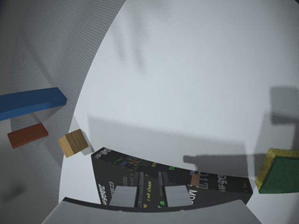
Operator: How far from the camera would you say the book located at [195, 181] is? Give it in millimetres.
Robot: About 149 millimetres.
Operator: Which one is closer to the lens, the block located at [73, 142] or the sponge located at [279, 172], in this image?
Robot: The nearer one is the sponge.
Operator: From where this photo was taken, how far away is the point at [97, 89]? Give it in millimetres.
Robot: The camera is 205 millimetres from the point at [97, 89].
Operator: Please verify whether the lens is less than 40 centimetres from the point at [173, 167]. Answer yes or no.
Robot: Yes.
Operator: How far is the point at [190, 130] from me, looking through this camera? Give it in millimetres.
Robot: The camera is 164 millimetres from the point at [190, 130].
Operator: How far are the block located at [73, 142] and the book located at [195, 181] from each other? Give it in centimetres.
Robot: That's roughly 20.5 centimetres.
